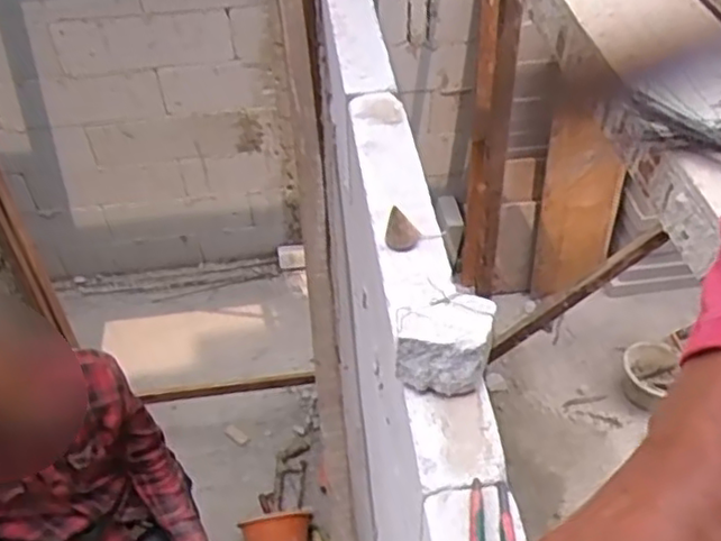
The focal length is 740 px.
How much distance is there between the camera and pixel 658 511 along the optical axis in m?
0.234

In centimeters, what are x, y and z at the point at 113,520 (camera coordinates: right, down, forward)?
(-52.2, 52.9, 155.8)

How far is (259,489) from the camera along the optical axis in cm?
264.7

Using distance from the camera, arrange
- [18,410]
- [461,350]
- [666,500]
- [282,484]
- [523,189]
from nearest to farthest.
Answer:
[666,500] → [461,350] → [18,410] → [282,484] → [523,189]

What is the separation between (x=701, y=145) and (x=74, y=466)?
1223mm

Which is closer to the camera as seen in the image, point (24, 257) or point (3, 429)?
point (3, 429)

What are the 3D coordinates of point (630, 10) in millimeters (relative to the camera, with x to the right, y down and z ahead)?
(300, -289, 819)

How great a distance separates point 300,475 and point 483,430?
2.068 meters

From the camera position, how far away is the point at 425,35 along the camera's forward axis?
262.4 cm

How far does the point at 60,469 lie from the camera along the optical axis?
137.9cm

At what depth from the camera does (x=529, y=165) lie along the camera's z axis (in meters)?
2.785

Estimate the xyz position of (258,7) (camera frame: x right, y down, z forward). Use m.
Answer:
(-0.321, -0.831, 2.323)

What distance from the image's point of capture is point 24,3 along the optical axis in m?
2.162

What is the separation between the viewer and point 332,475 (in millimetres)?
1323

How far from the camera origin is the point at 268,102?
2.686 metres

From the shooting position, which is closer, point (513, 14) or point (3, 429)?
point (3, 429)

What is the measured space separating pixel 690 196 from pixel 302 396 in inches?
89.56

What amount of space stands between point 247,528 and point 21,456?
1.100 m

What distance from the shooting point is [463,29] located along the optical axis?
2.647 metres

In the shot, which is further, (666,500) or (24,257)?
(24,257)

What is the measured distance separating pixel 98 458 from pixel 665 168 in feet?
3.918

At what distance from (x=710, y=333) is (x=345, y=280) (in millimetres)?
1513

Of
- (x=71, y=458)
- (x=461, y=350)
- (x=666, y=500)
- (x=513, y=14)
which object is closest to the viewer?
(x=666, y=500)
